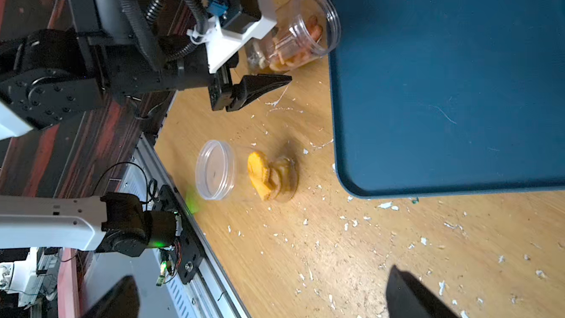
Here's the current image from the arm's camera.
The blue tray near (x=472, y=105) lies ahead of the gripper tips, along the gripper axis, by 18 cm.
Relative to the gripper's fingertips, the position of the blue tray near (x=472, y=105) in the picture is higher.
